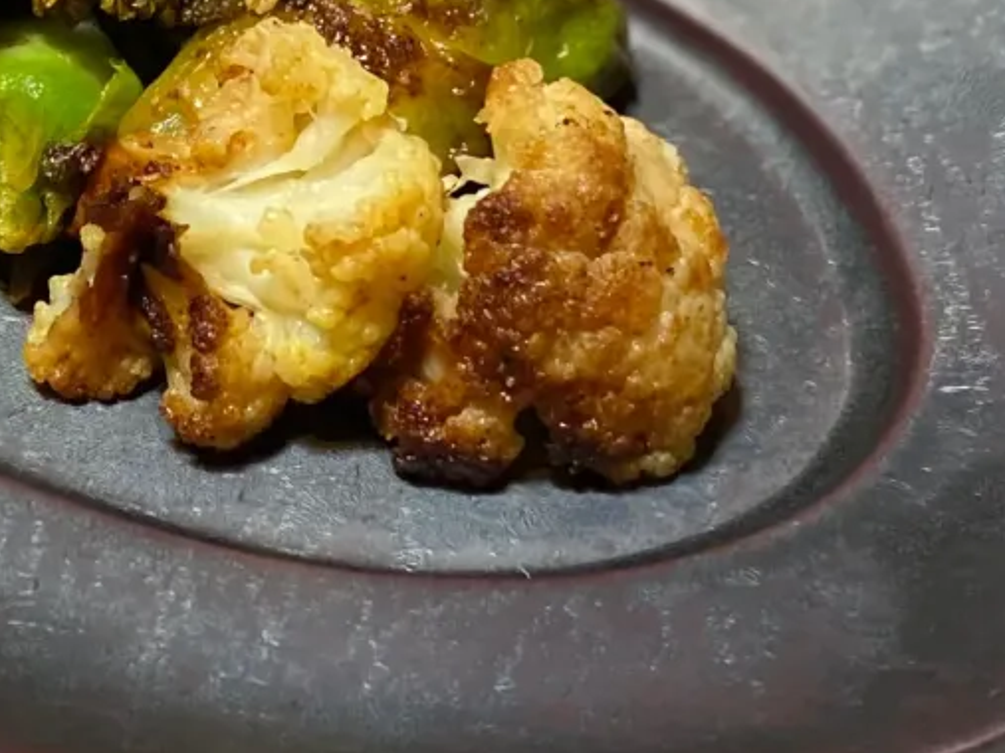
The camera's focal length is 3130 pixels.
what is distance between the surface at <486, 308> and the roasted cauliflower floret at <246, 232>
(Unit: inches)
1.1 inches
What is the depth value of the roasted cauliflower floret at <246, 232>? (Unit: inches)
14.2 inches
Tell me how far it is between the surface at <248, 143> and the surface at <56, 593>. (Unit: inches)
2.2 inches
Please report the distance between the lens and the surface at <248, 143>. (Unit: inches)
14.3 inches
